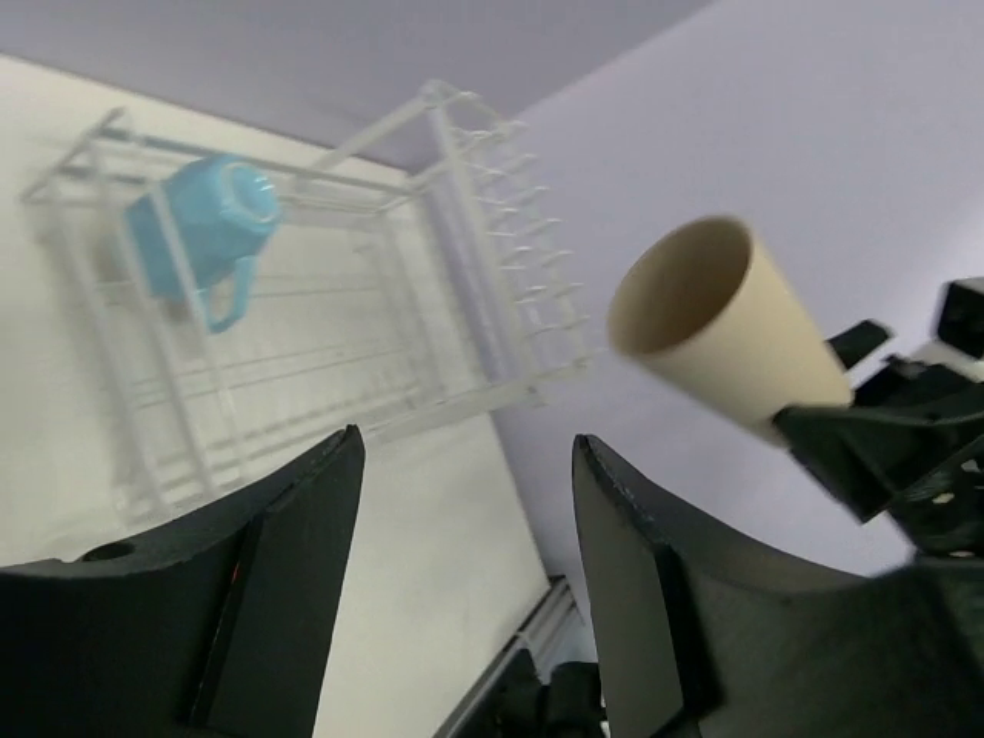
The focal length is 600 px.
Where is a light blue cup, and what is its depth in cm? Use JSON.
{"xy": [226, 211], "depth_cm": 40.9}
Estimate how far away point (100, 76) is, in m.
0.524
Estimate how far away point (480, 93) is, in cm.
79.4
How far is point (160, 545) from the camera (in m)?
0.077
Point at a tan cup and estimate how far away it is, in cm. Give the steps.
Pixel: (729, 349)
Edges: (666, 380), (794, 295)
Size in the image = √((794 − 666)² + (380 − 295)²) = 154 px
Physical size ≈ 7.5 cm
Distance from the camera = focal length × physical size ÷ size in the image = 600 × 7.5 ÷ 154 = 29.2 cm
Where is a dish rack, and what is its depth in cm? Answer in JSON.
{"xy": [411, 311], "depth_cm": 85.0}
